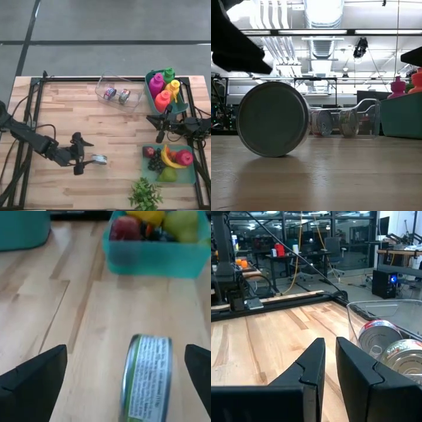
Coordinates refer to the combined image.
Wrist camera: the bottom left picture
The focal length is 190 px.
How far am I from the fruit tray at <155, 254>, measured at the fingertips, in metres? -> approx. 0.249 metres
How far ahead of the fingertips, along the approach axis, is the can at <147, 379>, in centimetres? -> approx. 1.7 centimetres
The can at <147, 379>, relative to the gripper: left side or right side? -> right
